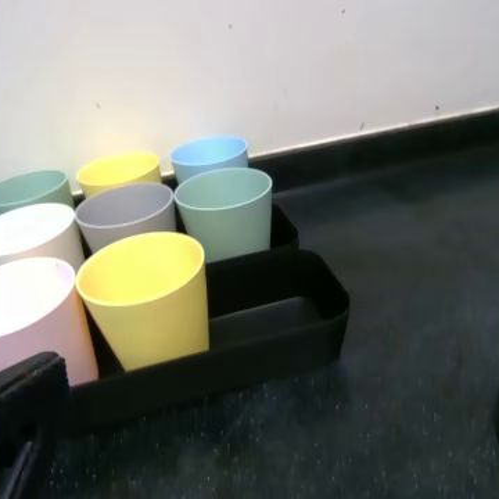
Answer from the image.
is the blue cup located at (214, 147) down or up from the tray located at (277, 295) in the photo? one word answer
Answer in JSON.
Answer: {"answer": "up"}
Keeping the tray located at (277, 295) where it is, which way must the yellow cup located at (143, 276) be moved to reach it, right or left? Answer in JSON.
Answer: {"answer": "right"}
i want the yellow cup located at (143, 276) where the blue cup located at (214, 147) is. how far left/right, up/down and forward/back in camera terms? Measure in centimetres. A rough figure will do. Count right and up and forward as positive. Answer in JSON.
Answer: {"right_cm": 3, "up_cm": 12, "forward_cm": 14}
For grasp planning: is the width of the yellow cup located at (143, 276) more than 4.2 cm? Answer in JSON.
Answer: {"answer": true}
